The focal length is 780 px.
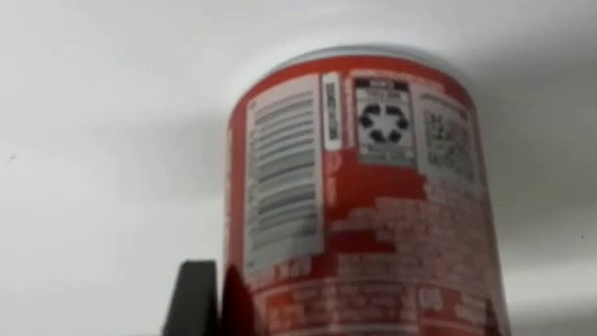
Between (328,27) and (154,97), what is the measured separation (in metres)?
0.04

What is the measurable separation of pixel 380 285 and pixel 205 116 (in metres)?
0.07

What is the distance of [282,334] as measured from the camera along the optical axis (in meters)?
0.14

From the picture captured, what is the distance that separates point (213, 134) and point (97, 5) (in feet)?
0.15

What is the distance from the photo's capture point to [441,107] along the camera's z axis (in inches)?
6.21

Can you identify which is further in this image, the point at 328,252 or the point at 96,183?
the point at 96,183

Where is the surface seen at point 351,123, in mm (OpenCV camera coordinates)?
(10, -8, 150)

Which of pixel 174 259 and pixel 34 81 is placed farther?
pixel 174 259

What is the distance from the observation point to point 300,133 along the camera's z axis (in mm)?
152

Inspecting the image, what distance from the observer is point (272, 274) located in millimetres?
142

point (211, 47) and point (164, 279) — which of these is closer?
point (211, 47)

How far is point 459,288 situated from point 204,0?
0.07 metres

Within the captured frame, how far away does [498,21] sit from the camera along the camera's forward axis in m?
0.15

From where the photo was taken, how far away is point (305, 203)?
0.476 feet

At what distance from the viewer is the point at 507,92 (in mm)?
173

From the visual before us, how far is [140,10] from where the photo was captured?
15.0 centimetres

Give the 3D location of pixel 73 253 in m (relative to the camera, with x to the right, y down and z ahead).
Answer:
(-0.070, 0.026, 0.239)
